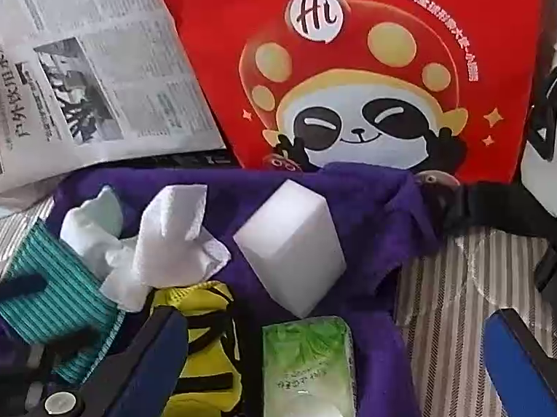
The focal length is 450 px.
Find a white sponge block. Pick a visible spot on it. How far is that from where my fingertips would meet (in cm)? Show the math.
Where the fingertips would meet: pixel (339, 316), depth ~ 12.9 cm
White sponge block: pixel (291, 251), depth ~ 24.5 cm
Forward = object depth - fingertip depth = 24.5 - 12.9 = 11.6 cm
Right of the fingertips ~ -2.6 cm
Down from the fingertips ~ -0.4 cm
Total distance = sqrt(forward**2 + right**2 + down**2) = sqrt(11.6**2 + (-2.6)**2 + (-0.4)**2) = 11.9 cm
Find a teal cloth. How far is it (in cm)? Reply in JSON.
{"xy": [54, 303], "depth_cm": 28.8}
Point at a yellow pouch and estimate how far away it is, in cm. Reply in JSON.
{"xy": [202, 354], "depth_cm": 26.8}
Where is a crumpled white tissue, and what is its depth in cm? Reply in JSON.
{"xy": [175, 245], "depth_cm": 32.5}
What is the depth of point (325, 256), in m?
0.270
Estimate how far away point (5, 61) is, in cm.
31.7
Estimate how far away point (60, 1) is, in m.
0.267
